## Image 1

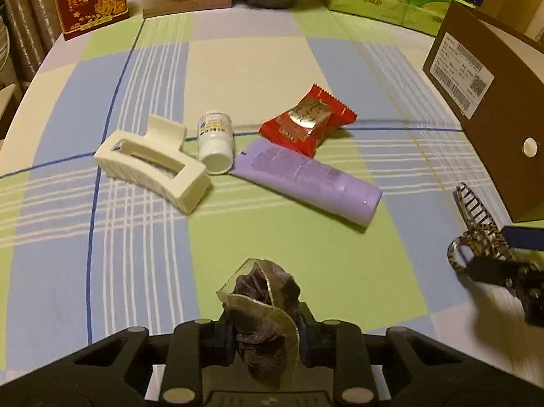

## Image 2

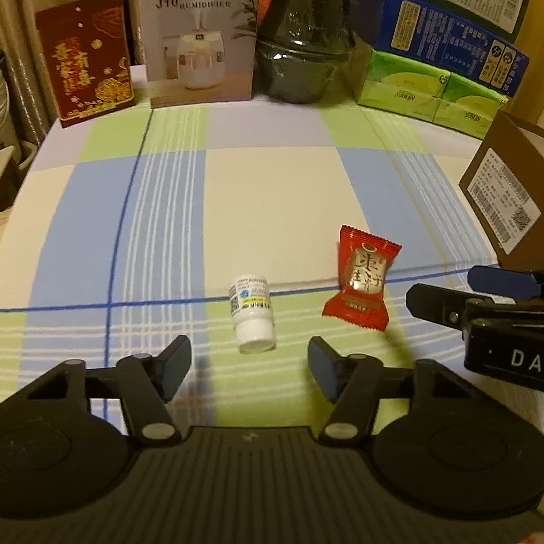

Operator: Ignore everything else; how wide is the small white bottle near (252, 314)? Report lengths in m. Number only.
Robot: 0.026
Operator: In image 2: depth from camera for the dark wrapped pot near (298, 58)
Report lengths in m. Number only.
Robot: 0.298
